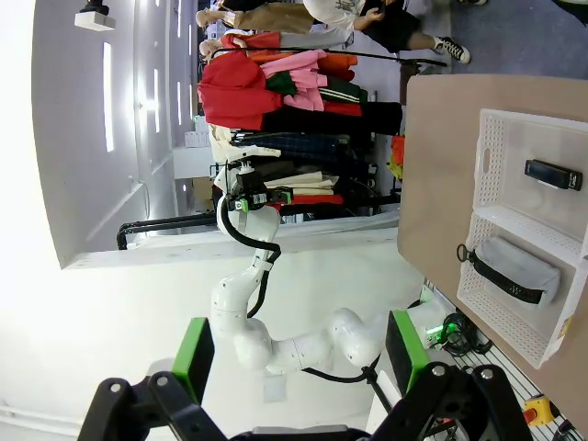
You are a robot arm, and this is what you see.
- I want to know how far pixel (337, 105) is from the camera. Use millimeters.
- Around 1840 millimeters.
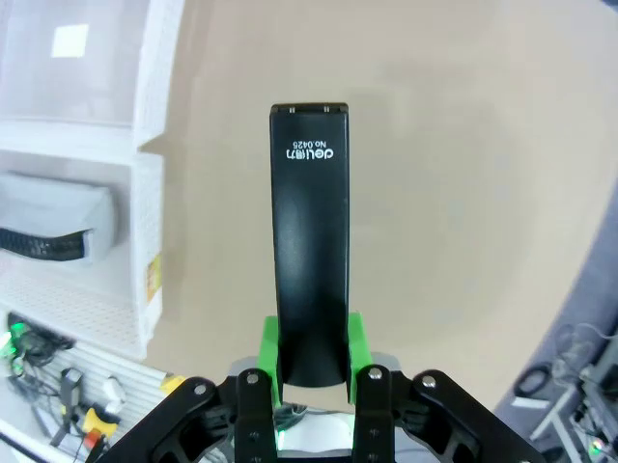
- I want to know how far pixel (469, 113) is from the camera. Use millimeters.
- Around 287 millimeters.
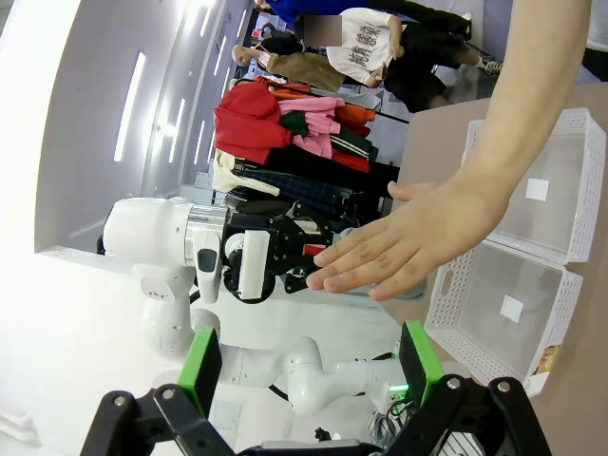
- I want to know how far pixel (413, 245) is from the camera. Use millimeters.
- Around 292 millimeters.
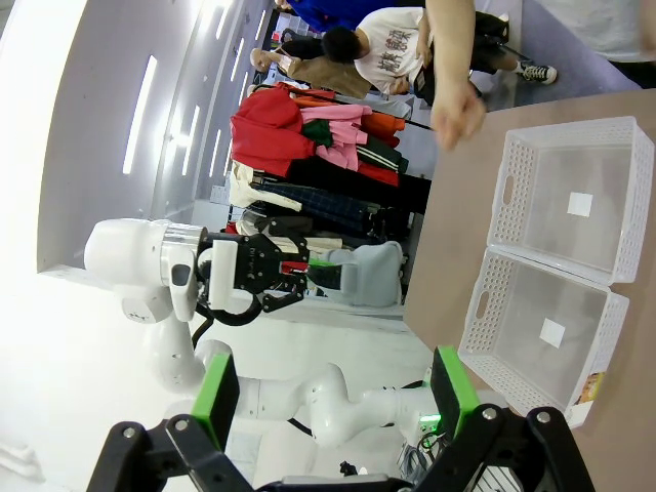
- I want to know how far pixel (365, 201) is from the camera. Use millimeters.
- Around 2031 millimeters.
